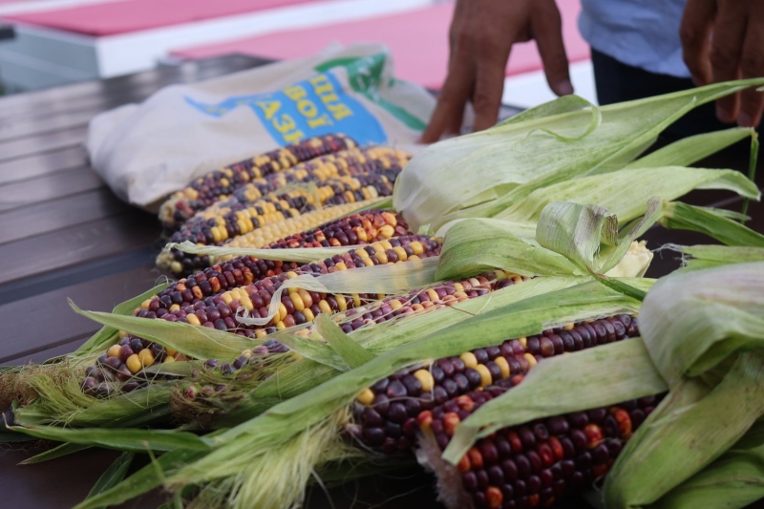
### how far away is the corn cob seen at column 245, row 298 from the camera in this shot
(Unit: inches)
Maybe 21.9 inches.

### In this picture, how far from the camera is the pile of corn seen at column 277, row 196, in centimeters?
70.1 centimeters or so.

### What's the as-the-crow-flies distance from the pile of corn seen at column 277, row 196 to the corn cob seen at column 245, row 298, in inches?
The distance is about 6.1 inches.

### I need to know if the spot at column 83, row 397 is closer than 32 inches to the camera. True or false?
true

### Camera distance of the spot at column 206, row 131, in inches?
Around 31.3 inches.

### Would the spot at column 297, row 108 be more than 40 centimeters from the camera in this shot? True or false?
true

